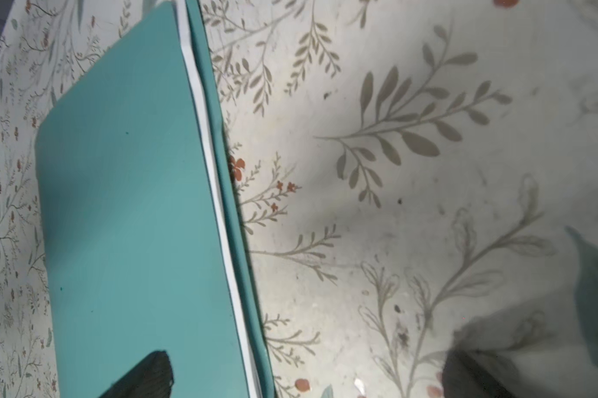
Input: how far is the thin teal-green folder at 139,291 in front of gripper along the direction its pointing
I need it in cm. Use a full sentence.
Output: To be level with the thin teal-green folder at 139,291, the gripper must still advance 8.9 cm.
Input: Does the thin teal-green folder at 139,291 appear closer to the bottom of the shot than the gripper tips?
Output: No.
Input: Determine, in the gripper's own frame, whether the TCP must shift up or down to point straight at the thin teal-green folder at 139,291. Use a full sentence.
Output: In the end effector's frame, pointing straight at the thin teal-green folder at 139,291 requires the gripper to move down.
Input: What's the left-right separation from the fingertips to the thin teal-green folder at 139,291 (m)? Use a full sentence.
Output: In the left-right direction, the thin teal-green folder at 139,291 is displaced from the claw by 0.111 m left.
